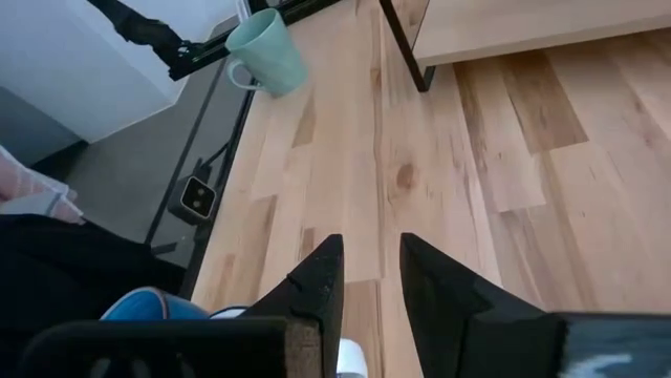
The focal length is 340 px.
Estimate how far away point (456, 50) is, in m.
0.335
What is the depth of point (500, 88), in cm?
34.3
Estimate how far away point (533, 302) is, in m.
0.228
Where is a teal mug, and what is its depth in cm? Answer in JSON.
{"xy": [259, 43], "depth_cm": 45.4}
